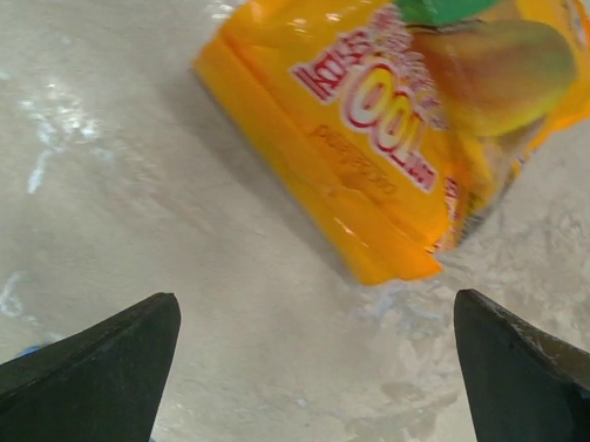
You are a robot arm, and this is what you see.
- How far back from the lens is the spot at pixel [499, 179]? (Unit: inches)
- About 8.4 inches from the camera.
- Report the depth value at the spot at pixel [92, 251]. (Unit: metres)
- Roughly 0.216 metres from the viewpoint.
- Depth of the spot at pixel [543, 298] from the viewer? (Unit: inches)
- I'd say 11.7 inches.
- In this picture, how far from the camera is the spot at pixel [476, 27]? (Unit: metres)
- It's about 0.171 metres away.
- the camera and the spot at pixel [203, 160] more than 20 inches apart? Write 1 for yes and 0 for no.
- 0
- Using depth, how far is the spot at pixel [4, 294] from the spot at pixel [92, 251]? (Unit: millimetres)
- Looks like 36 millimetres.
